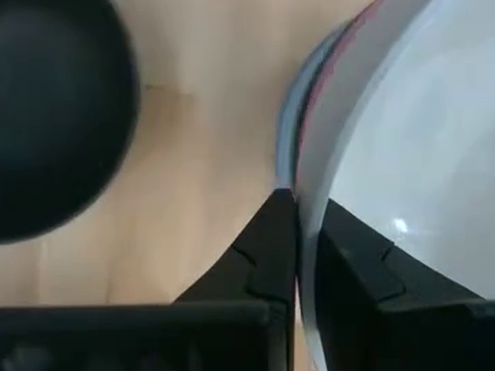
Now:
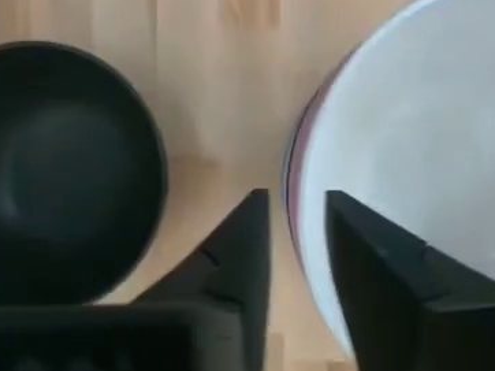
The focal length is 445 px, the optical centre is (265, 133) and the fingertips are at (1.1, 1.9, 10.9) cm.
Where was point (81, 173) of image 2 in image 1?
[40, 89]
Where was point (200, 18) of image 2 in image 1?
out of view
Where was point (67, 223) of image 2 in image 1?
[20, 145]
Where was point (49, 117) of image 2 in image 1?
[5, 20]
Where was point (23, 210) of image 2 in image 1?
out of view
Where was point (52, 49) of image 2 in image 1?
out of view
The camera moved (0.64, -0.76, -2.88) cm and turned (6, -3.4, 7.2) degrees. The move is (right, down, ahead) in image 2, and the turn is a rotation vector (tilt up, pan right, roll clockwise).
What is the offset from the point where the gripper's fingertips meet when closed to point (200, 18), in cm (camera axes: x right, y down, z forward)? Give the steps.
In image 1: out of view, so can't triangulate
Estimated depth ≈ 31.3 cm
Right of the camera = (x - centre x) * depth / focal length = (200 - 265) * 31.3 / 445 = -4.6 cm
Down from the camera = (y - centre y) * depth / focal length = (18 - 133) * 31.3 / 445 = -8.1 cm
From the fingertips = (right, down, depth) - fingertips = (-4.6, -8.1, 31.3) - (1.1, 1.9, 10.9) = (-5.7, -10.0, 20.4) cm
Between the fingers? no
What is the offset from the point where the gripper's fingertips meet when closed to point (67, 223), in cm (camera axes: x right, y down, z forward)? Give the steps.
In image 1: (20, 145)
Lens distortion: small, but the point shifts too little to triangulate reliably
Estimated depth ≈ 29.0 cm
Right of the camera = (x - centre x) * depth / focal length = (67 - 265) * 29.0 / 445 = -12.9 cm
Down from the camera = (y - centre y) * depth / focal length = (223 - 133) * 29.0 / 445 = 5.9 cm
From the fingertips = (right, down, depth) - fingertips = (-12.9, 5.9, 29.0) - (1.1, 1.9, 10.9) = (-14.0, 4.0, 18.1) cm
Between the fingers? no
